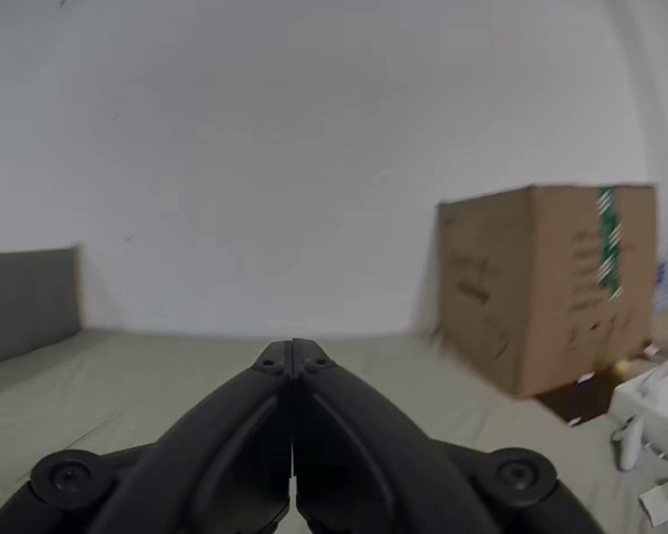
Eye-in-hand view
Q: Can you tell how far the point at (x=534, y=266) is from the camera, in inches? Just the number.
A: 25.2
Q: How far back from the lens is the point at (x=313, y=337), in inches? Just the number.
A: 48.8
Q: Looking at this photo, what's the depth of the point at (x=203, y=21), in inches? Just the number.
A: 40.9
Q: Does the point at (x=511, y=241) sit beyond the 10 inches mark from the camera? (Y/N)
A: Y
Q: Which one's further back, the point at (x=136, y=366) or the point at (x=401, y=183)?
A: point at (x=401, y=183)
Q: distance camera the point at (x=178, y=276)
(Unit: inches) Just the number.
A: 46.6
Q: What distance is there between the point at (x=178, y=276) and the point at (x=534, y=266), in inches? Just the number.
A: 46.7
